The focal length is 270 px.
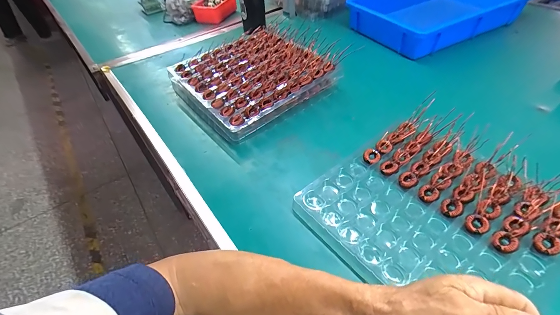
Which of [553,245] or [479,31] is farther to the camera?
[479,31]

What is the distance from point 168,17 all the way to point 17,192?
1.096m

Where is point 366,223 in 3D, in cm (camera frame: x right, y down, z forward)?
(12.4, 9.4, 38.9)

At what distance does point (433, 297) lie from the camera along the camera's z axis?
21.5 cm

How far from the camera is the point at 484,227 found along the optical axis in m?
0.359

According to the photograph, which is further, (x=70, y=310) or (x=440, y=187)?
(x=440, y=187)

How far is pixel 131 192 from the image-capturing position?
1309mm

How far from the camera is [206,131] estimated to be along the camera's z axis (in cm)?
53.4

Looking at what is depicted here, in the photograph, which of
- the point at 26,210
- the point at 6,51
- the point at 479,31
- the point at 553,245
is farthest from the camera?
the point at 6,51

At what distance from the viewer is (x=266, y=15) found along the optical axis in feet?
3.149

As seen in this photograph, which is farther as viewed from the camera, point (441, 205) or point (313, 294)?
point (441, 205)

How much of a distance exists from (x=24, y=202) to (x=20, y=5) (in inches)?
42.81

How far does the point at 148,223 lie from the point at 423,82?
1.167 m

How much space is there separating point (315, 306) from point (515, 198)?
331mm

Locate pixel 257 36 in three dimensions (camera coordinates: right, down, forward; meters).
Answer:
(-0.056, -0.304, 0.683)

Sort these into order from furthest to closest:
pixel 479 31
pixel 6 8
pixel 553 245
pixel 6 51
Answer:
1. pixel 6 51
2. pixel 6 8
3. pixel 479 31
4. pixel 553 245

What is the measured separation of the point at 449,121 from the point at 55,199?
1548 mm

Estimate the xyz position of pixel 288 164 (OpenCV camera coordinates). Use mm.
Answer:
(14, 12, 468)

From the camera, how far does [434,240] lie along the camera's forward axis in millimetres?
362

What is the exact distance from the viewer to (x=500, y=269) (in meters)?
0.331

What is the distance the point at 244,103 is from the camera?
0.520 m

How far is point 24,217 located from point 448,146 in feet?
5.258

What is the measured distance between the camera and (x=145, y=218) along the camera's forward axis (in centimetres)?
119.9
